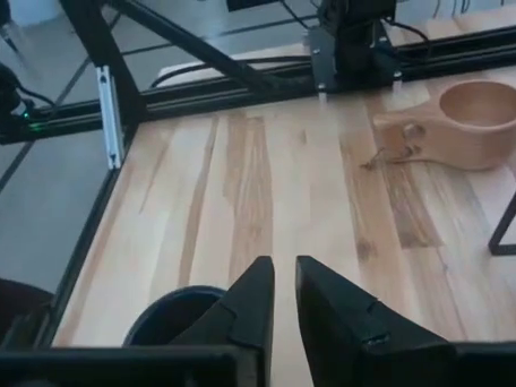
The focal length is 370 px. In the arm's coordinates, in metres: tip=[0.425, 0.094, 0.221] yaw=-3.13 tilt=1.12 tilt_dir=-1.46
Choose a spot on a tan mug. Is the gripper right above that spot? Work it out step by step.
Tan mug: pixel (462, 130)
Going straight down, the gripper lands: below the picture
Offset right in the picture ≈ 0.180 m
Offset up in the picture ≈ 0.251 m
Picture right, in the arm's axes = (cos(yaw), sin(yaw)) = (cos(-3.13), sin(-3.13)) = (-1.000, -0.012)
Picture up, in the arm's axes = (-sin(yaw), cos(yaw)) = (0.012, -1.000)
Move = offset right · picture right + offset up · picture up = 0.180 · (-1.000, -0.012) + 0.251 · (0.012, -1.000) = (-0.177, -0.253) m
Goal = tip + move = (0.425, 0.094) + (-0.177, -0.253) = (0.248, -0.159) m
Length of the move = √((-0.177)² + (-0.253)²) = 0.309 m
Lined up (within 0.02 m)? 0.309 ≥ 0.02, so no
